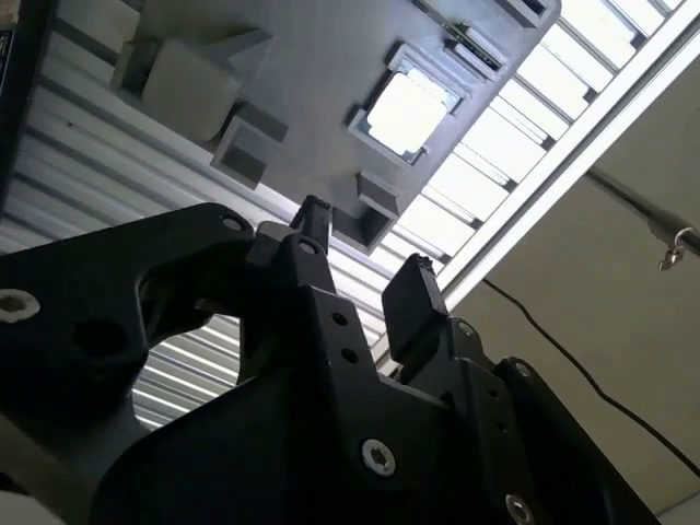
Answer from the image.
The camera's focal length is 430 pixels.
Q1. Estimate the depth separation of pixel column 153, row 159 relative to pixel column 389, row 393.
A. 24 centimetres B. 14 centimetres
A1. A. 24 centimetres

Q2. Estimate the depth separation of pixel column 109, row 208 relative to pixel column 253, row 248.
A. 23 centimetres B. 108 centimetres C. 50 centimetres
A2. A. 23 centimetres

Q3. Estimate the depth separation of pixel column 633, row 466 relative to pixel column 610, row 167.
A. 75 centimetres B. 38 centimetres C. 10 centimetres D. 19 centimetres
A3. A. 75 centimetres

Q4. Estimate the depth separation of the cpu at column 407, row 113 relative to pixel column 198, row 130.
A. 25 centimetres B. 2 centimetres C. 5 centimetres D. 12 centimetres
A4. D. 12 centimetres

